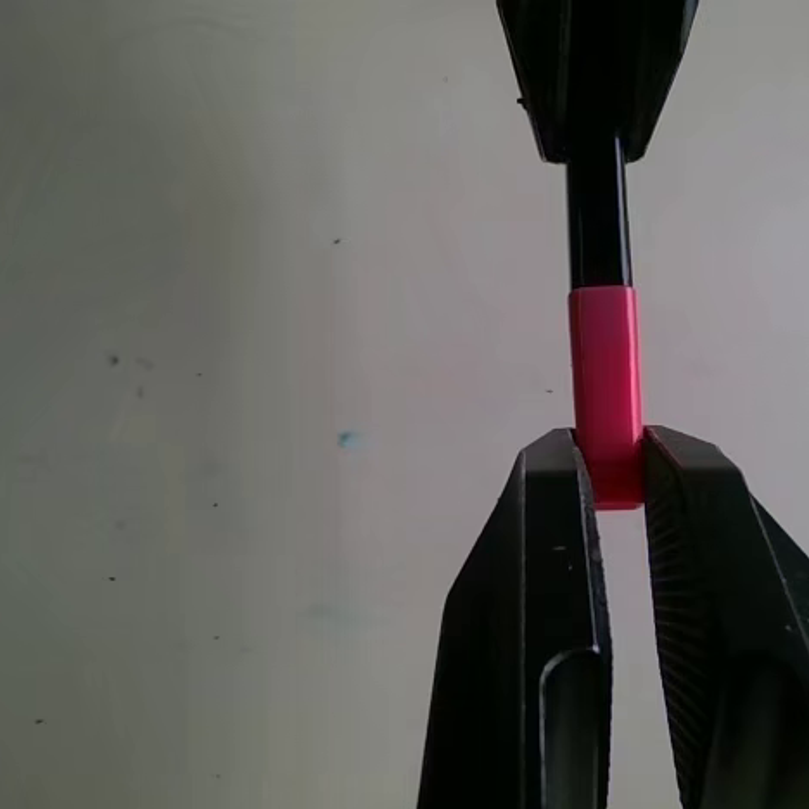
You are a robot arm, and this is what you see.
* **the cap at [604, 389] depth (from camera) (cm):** 9.9
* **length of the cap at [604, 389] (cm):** 3.3
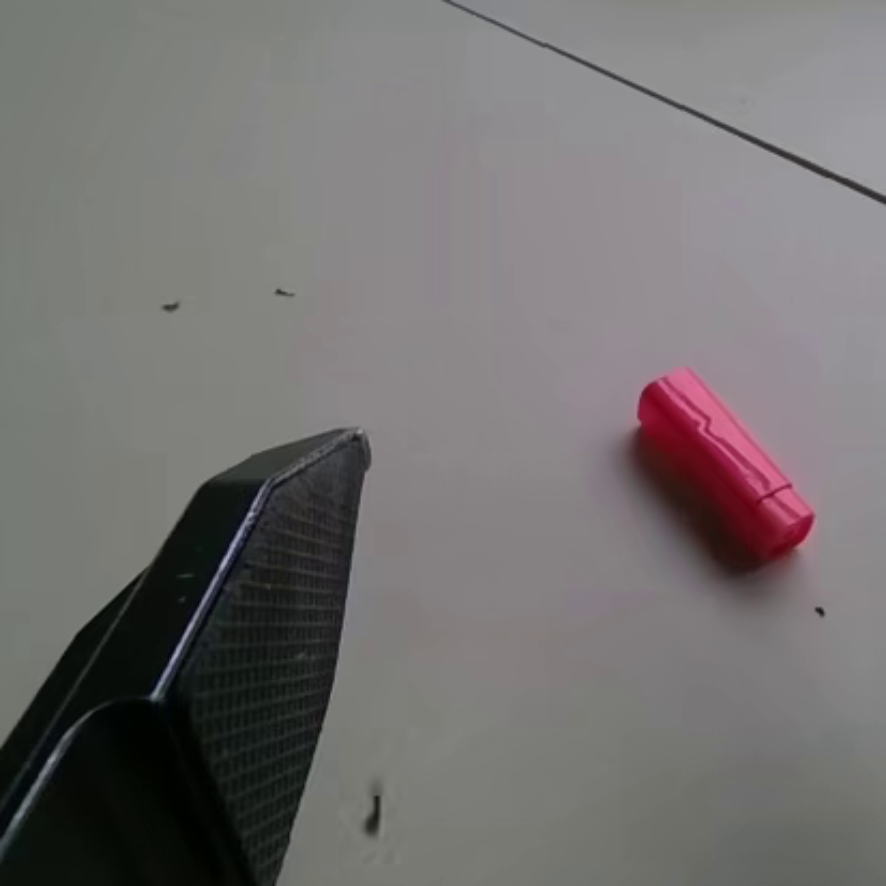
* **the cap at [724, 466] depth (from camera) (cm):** 13.2
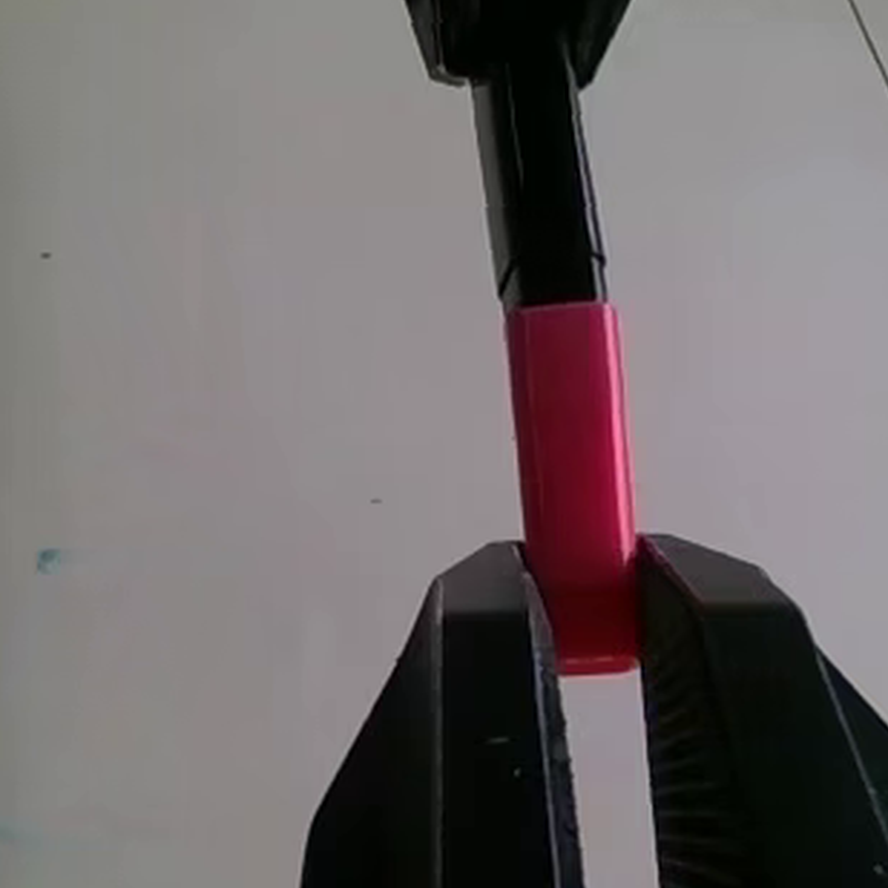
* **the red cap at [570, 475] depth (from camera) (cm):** 9.9
